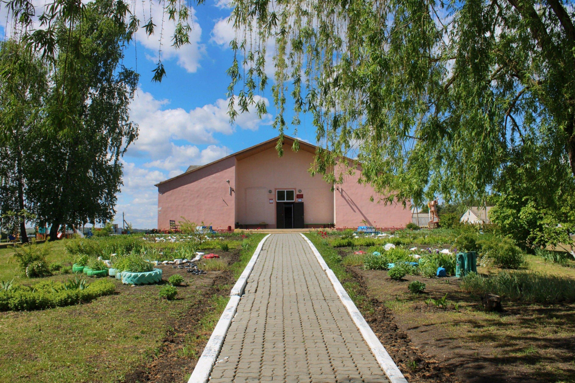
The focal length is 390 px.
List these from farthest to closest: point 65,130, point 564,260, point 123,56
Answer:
point 564,260 > point 123,56 > point 65,130

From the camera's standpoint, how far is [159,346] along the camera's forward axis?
191 inches

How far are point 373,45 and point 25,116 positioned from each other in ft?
17.1

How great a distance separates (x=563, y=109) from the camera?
215 inches

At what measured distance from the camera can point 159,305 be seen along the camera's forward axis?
268 inches

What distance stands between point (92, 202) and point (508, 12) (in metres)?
27.9

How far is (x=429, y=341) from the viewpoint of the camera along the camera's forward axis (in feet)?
16.9

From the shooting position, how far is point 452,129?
20.6 ft

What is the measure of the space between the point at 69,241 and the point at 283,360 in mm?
11705

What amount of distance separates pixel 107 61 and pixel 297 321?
26.2 metres

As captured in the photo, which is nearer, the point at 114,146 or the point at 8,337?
the point at 8,337

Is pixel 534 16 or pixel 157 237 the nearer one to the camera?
pixel 534 16

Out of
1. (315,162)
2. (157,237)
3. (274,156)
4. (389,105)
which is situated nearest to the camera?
(389,105)

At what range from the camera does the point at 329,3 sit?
7.56m

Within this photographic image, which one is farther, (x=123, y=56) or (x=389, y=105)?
(x=389, y=105)

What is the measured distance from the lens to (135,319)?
589 cm

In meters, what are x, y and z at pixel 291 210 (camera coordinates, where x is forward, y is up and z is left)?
(31.81, -1.51, -0.30)

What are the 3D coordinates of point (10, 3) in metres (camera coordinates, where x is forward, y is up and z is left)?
(4.21, 2.02, 2.97)

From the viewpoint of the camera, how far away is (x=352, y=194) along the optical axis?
2991 centimetres

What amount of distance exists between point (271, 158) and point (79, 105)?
87.1ft

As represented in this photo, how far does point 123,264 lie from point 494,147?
795 centimetres

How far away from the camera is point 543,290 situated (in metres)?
7.02

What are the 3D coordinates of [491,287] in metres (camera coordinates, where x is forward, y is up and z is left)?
(7.63, -1.87, -3.96)
